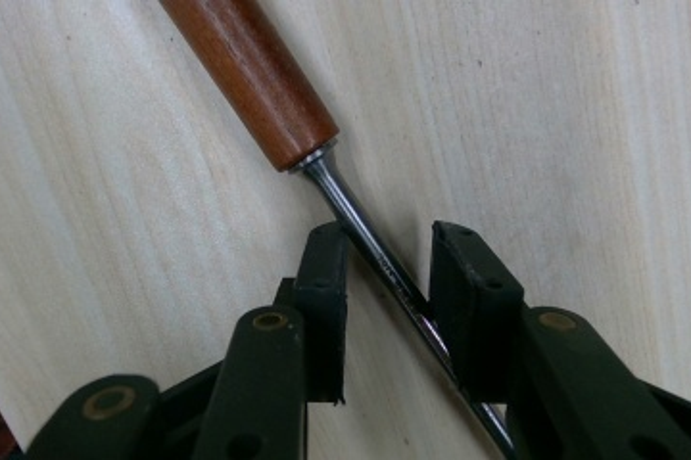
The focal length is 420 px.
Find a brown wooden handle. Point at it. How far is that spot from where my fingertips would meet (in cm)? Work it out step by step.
Where the fingertips would meet: at (387, 254), depth ≈ 11.2 cm
Brown wooden handle: at (227, 27), depth ≈ 9.2 cm
Forward = object depth − fingertip depth = 9.2 − 11.2 = -2.0 cm
Right of the fingertips ≈ -3.7 cm
Down from the fingertips ≈ -5.2 cm
Total distance = √(forward² + right² + down²) = √((-2.0)² + (-3.7)² + (-5.2)²) = 6.7 cm
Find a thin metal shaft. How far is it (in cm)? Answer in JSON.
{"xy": [317, 167], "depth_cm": 9.3}
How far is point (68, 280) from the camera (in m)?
0.113
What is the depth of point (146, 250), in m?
0.113
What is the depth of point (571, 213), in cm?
11.9
